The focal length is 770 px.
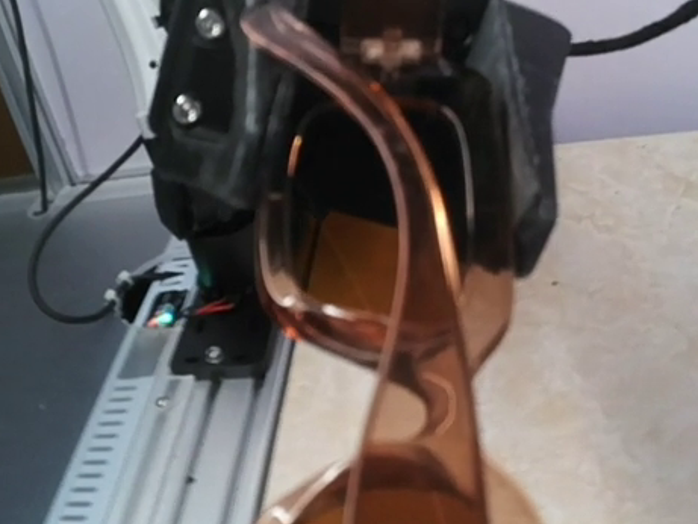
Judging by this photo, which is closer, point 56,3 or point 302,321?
point 302,321

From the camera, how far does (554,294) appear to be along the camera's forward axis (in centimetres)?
52.0

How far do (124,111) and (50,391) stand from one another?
0.33 m

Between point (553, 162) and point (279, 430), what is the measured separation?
0.36 m

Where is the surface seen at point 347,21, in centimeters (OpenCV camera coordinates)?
(0.0, -4.6, 14.5)

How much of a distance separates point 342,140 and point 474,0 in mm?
66

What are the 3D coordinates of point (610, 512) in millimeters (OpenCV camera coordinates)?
(134, 129, 375)

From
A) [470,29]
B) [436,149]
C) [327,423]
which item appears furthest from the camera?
[327,423]

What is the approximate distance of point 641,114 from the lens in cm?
70.3

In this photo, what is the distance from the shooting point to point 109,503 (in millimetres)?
440

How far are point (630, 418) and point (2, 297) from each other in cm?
51.8

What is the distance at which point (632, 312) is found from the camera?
49.0cm

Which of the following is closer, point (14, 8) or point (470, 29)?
point (470, 29)

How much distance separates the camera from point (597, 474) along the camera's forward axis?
39.6cm

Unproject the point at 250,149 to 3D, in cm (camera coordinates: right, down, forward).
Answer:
(-1.6, -1.9, 12.6)

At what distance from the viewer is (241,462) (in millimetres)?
452

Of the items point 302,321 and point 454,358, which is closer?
point 454,358

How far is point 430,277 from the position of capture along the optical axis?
9.5 cm

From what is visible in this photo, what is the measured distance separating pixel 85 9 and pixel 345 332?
0.68 m

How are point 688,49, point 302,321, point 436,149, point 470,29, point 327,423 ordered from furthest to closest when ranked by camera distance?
point 688,49, point 327,423, point 470,29, point 436,149, point 302,321

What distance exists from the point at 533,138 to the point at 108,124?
2.305ft

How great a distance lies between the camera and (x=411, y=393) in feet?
0.30

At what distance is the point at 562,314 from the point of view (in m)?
0.50
